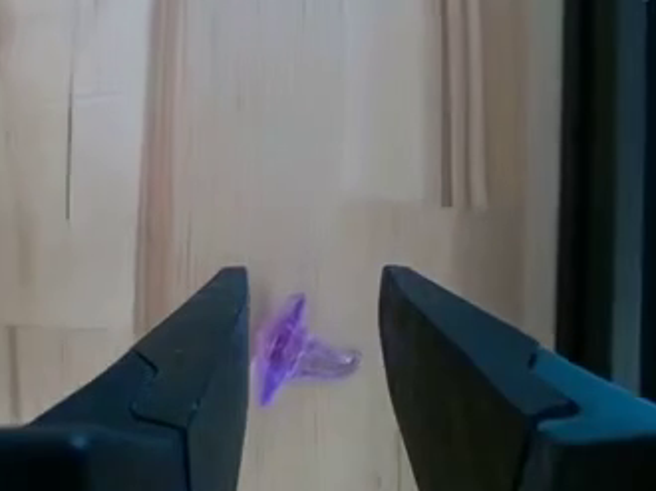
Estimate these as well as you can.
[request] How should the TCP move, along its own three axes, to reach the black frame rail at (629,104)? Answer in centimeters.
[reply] Right: 7.1 centimeters; up: 2.2 centimeters; forward: 4.5 centimeters.
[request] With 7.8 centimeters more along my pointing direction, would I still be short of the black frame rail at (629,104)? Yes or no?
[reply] No.
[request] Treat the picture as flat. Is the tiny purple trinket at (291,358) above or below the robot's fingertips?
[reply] Below.
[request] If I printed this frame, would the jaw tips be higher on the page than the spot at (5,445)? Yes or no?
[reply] Yes.
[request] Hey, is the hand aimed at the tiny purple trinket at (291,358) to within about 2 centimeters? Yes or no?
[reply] No.
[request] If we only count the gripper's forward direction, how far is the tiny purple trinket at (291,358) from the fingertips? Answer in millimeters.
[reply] 24 millimeters.
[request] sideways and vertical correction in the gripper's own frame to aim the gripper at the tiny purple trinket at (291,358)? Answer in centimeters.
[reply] Left: 0.4 centimeters; down: 3.1 centimeters.
